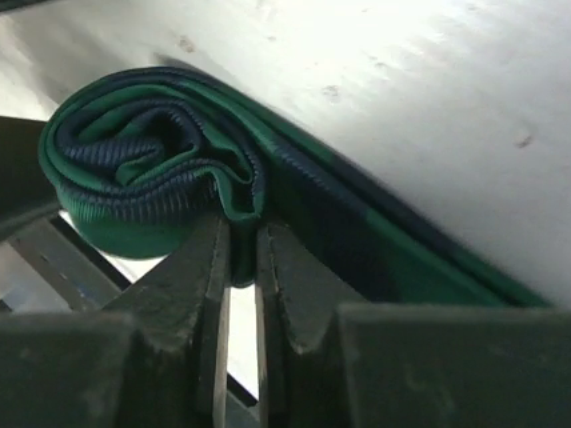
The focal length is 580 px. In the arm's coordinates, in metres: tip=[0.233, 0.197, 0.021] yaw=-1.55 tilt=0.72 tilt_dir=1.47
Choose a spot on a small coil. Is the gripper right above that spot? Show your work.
Small coil: at (148, 171)
Going straight down, the gripper lands at: (269, 191)
Error right in the image ≈ -0.016 m
Error up in the image ≈ 0.018 m
Image right, in the arm's axes = (cos(yaw), sin(yaw)) = (cos(-1.55), sin(-1.55)) = (0.021, -1.000)
Image up, in the arm's axes = (-sin(yaw), cos(yaw)) = (1.000, 0.021)
Move = error right × image right + error up × image up = -0.016 × (0.021, -1.000) + 0.018 × (1.000, 0.021) = (0.018, 0.016) m
Goal = tip + move = (0.233, 0.197) + (0.018, 0.016) = (0.251, 0.213) m
Distance to move = √(0.018² + 0.016²) = 0.024 m
Lined up (within 0.02 m)? 0.024 ≥ 0.02, so no
